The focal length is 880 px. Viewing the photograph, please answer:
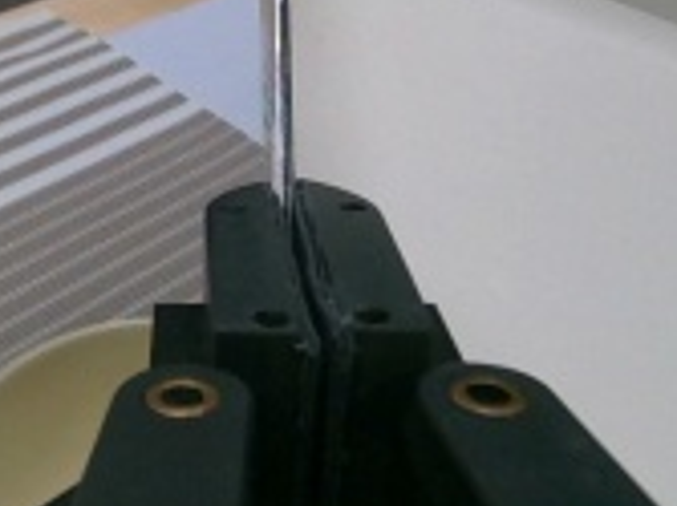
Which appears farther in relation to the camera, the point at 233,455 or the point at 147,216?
the point at 147,216

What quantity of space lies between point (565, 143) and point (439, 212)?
1.85 inches

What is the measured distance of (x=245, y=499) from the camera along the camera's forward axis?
0.202ft

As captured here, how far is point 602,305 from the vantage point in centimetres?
19.9

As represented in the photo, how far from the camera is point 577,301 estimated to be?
196 millimetres

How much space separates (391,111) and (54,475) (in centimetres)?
15.3

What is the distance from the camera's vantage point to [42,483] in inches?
10.18

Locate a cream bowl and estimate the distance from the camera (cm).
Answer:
(14, 431), 24.6 cm

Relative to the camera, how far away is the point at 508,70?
22.5 centimetres

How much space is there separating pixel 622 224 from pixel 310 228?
13.0 centimetres

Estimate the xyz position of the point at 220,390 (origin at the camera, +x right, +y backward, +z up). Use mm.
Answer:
(-10, -73, -11)

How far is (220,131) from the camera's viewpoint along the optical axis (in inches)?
17.90

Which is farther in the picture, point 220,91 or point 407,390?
point 220,91

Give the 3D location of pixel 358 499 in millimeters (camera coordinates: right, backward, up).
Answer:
(1, -84, -23)

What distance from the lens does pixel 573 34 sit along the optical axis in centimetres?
24.3

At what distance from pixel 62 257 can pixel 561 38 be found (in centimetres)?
22.7

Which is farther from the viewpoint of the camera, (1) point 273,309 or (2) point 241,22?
(2) point 241,22

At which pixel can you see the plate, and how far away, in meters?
(589,188), 0.216 meters

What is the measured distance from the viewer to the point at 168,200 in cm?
40.9
